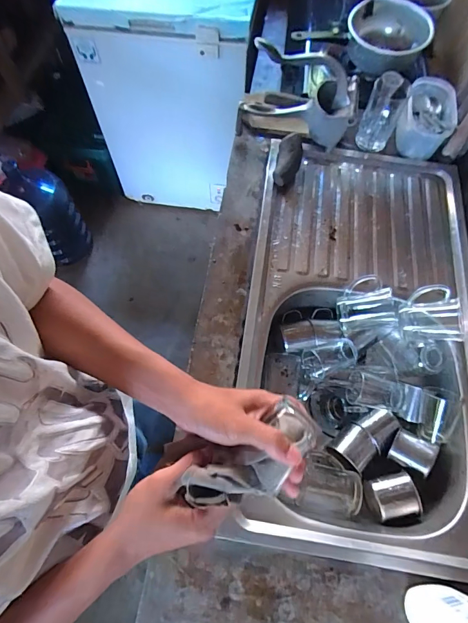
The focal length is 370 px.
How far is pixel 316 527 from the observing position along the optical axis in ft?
1.67

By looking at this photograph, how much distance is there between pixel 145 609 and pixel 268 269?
53.5 cm

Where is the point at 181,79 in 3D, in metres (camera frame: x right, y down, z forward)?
(-0.183, -0.808, 1.258)

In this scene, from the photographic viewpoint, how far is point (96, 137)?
1615 mm

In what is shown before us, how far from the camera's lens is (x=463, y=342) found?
61.3 cm

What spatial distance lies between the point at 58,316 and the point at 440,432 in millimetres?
607

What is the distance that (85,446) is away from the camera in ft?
1.13

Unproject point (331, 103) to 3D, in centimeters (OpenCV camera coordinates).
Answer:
(19.4, -41.5, 72.8)

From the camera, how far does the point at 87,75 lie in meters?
1.28

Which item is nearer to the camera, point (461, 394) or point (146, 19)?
point (461, 394)

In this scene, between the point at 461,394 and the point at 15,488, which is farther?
the point at 461,394

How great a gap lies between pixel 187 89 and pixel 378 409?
1232mm

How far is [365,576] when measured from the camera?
1.604ft

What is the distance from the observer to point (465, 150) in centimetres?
78.3

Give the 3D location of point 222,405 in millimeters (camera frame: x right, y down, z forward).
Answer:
(-12, 90, 353)

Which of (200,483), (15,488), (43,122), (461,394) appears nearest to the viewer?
(15,488)

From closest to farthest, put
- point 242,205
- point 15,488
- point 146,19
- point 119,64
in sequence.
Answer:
point 15,488 < point 242,205 < point 146,19 < point 119,64

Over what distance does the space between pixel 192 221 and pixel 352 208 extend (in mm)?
1147

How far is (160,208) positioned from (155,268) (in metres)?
0.33

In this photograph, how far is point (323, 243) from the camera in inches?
27.70

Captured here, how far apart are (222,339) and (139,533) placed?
1.084 ft

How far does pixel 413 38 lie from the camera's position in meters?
0.95

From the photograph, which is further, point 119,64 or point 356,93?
point 119,64
